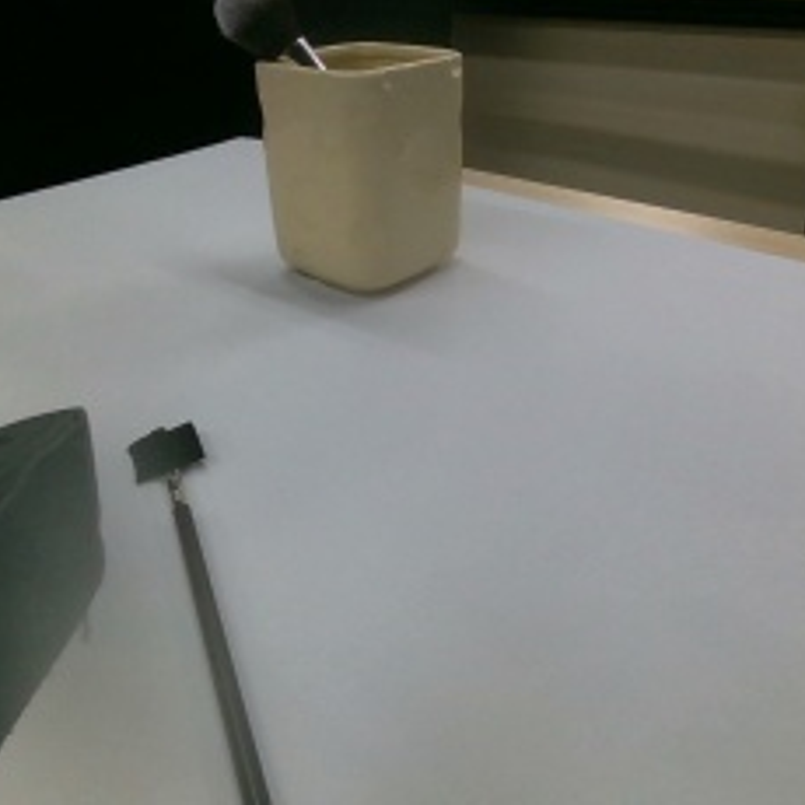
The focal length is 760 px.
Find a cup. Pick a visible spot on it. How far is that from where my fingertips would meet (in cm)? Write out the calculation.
Where the fingertips would meet: at (454, 428), depth: about 11.2 cm
Cup: at (362, 117), depth: about 33.6 cm
Forward = object depth - fingertip depth = 33.6 - 11.2 = 22.4 cm
Right of the fingertips: about -2.3 cm
Down from the fingertips: about -12.4 cm
Straight-line distance = sqrt(forward^2 + right^2 + down^2) = sqrt(22.4^2 + (-2.3)^2 + (-12.4)^2) = 25.7 cm
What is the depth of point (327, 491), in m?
0.25
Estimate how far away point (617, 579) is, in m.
0.21
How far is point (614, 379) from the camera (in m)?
0.31
